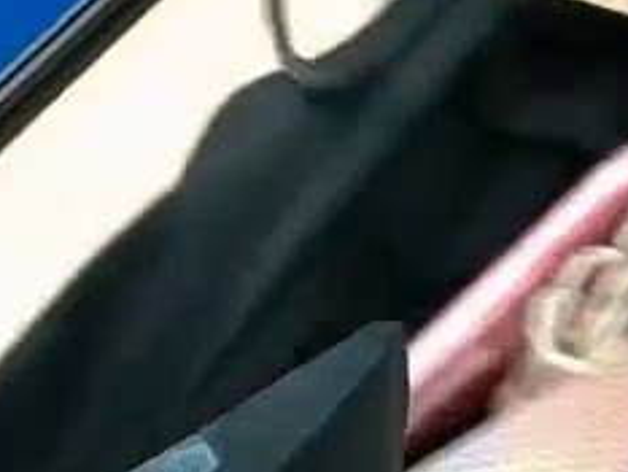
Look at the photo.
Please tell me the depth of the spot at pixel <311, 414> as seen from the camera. about 0.079 m
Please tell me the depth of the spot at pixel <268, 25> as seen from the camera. about 0.469 m
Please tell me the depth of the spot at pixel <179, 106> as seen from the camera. about 0.469 m
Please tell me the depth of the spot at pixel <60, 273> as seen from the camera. about 0.444 m
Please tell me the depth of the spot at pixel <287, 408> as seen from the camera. about 0.081 m
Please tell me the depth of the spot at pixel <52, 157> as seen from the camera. about 0.489 m
